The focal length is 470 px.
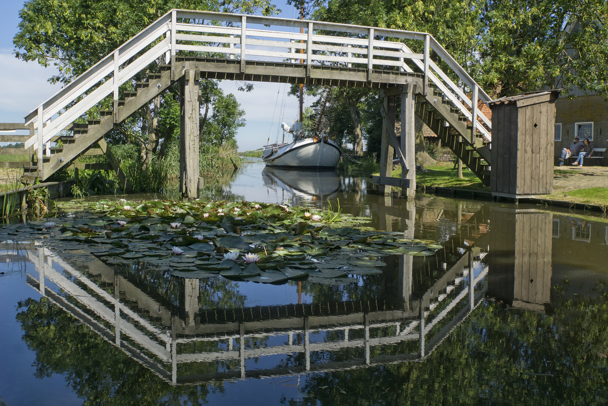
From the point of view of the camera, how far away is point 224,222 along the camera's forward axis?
21.1 ft

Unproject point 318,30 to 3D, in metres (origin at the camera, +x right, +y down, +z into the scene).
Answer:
(0.86, -10.58, 28.86)

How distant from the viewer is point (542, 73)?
47.2 feet

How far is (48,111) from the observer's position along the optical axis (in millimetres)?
9953

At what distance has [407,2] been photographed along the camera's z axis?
59.4 feet

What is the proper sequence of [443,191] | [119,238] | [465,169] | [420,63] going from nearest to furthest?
[119,238], [420,63], [443,191], [465,169]

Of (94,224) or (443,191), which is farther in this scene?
(443,191)

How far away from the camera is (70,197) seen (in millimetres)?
12055

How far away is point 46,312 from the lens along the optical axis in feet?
11.5

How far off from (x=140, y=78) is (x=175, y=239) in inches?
640

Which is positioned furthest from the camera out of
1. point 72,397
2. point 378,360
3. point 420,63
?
point 420,63

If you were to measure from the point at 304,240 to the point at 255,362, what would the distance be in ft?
10.2

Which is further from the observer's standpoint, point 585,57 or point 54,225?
point 585,57

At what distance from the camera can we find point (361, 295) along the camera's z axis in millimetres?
4043

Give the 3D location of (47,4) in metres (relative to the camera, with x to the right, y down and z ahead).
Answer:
(-9.41, -7.26, 17.22)

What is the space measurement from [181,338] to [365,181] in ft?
63.0

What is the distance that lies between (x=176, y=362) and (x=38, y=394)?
70cm

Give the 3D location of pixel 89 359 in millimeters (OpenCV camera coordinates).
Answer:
(-1237, 901, 2713)

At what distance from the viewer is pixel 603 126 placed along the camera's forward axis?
76.8 feet

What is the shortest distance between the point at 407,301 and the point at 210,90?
68.6ft

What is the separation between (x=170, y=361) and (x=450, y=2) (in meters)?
16.8

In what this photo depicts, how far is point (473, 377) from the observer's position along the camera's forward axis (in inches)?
101

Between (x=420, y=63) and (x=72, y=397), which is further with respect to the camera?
(x=420, y=63)
